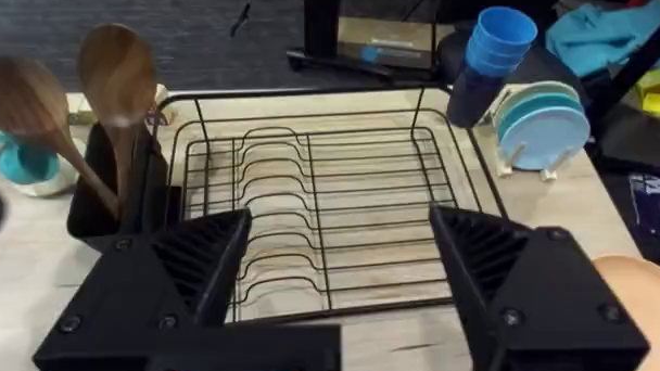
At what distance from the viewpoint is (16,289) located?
0.47 metres

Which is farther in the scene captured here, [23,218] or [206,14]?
[206,14]

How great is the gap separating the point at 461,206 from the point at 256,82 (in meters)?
1.63

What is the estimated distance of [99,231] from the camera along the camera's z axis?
0.43 m

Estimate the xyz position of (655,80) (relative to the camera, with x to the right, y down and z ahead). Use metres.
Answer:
(1.118, -0.361, 1.343)

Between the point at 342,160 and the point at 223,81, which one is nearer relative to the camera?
the point at 342,160

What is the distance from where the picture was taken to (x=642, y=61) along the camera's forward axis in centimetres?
109.9

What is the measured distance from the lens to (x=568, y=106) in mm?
519

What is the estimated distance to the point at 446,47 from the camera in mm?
1444

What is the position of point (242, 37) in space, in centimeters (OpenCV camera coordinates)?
(-48.0, -81.7, 217.5)

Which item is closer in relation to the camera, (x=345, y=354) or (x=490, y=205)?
(x=345, y=354)

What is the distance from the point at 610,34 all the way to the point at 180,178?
1.85 m

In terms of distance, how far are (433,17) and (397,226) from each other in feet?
7.02

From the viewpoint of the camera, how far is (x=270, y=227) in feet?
1.75

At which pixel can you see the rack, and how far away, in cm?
(320,183), 57.4 cm

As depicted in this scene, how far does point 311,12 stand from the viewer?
5.701 feet

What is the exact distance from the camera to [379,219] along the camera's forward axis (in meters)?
0.55

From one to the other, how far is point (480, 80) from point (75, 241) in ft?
1.90
